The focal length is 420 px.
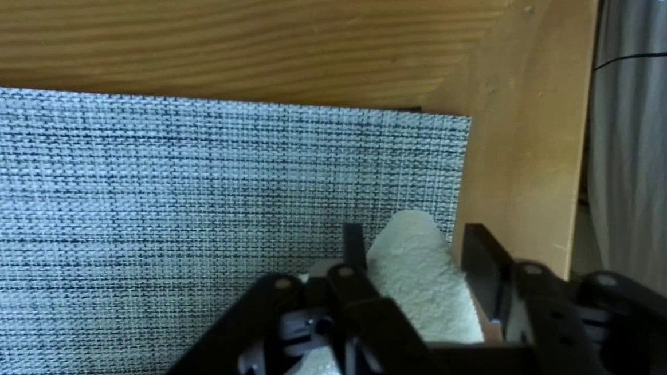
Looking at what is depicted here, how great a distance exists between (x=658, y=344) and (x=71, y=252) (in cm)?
22.0

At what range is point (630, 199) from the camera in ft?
1.489

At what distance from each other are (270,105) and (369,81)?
0.045 metres

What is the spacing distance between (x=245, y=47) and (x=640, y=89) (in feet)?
1.393

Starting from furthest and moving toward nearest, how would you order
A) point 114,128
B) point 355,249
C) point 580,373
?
point 114,128, point 355,249, point 580,373

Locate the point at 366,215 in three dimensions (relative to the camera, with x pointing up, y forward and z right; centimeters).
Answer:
(-1.4, 20.4, 1.6)

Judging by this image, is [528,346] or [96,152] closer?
[528,346]

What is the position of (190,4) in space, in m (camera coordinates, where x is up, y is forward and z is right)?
(0.073, 0.171, -0.057)

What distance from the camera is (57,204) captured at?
187mm

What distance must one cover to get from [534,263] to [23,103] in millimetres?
201

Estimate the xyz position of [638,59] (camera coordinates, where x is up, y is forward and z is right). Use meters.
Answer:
(0.128, 0.418, 0.304)

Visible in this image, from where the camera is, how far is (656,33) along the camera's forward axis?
0.394m

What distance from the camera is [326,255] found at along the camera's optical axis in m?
0.208

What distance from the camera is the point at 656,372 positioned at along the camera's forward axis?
10.1 cm

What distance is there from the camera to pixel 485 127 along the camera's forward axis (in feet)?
0.639

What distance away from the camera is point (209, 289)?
8.09 inches

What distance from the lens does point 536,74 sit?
18.7 cm

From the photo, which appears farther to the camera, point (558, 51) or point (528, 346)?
point (558, 51)

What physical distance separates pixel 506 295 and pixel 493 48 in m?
0.111

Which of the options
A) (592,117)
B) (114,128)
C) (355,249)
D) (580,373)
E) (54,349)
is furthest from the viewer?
(592,117)

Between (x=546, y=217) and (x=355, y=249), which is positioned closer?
(x=355, y=249)

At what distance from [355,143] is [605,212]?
17.03 inches

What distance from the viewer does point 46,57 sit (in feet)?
0.563
